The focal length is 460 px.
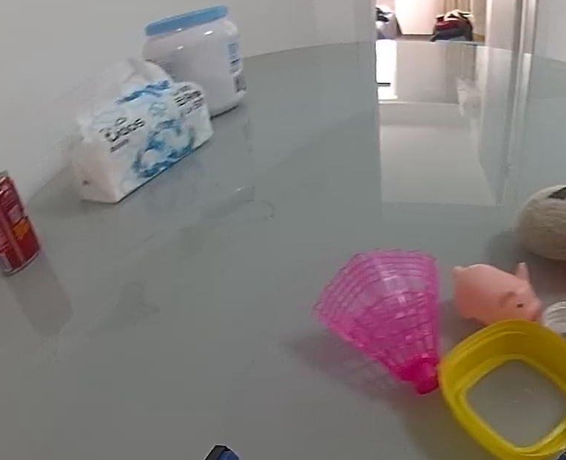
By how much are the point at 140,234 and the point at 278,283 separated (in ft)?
0.53

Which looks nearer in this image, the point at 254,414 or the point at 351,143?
the point at 254,414

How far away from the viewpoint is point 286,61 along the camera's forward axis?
0.96 meters

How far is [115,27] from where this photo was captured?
2.399 feet

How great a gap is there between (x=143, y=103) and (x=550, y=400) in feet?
1.53

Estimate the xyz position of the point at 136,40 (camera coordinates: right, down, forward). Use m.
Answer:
(-0.298, -0.374, 0.800)

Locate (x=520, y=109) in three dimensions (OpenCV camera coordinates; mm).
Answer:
(306, -178, 544)

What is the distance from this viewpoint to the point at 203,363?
0.25m

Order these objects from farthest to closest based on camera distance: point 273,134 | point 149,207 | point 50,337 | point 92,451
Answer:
point 273,134 → point 149,207 → point 50,337 → point 92,451

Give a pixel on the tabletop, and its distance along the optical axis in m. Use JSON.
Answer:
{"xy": [250, 296], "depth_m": 0.291}

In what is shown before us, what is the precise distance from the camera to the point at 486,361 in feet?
0.66

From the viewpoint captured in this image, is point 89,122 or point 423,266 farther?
point 89,122

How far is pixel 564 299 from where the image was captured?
0.23m

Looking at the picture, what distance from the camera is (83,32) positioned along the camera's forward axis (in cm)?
64.7

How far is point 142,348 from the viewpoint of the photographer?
0.27 metres

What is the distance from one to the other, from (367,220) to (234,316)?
13.1cm

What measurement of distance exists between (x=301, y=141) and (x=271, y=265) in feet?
0.76

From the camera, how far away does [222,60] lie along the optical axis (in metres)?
0.61
